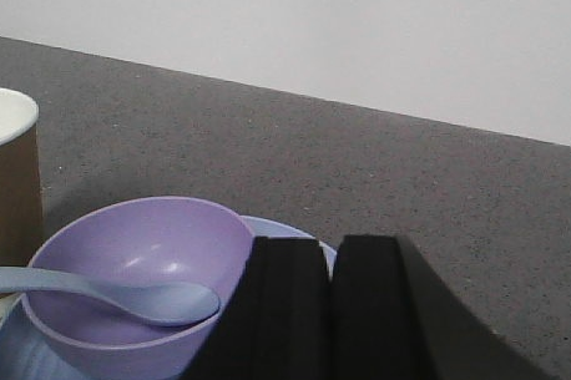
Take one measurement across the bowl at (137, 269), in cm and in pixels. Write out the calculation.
True size: about 12.9 cm
Edges: (73, 366), (186, 197)
Apparent size = sqrt((186 - 73)^2 + (366 - 197)^2) = 203 px
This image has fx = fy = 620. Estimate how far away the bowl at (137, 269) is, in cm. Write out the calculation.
Distance = focal length * true size / apparent size = 620 * 12.9 / 203 = 39.4 cm
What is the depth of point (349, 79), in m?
0.707
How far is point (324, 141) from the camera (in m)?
0.637
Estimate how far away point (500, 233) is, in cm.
51.2
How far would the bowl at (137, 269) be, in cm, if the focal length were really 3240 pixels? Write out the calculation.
Distance = focal length * true size / apparent size = 3240 * 12.9 / 203 = 205.9 cm
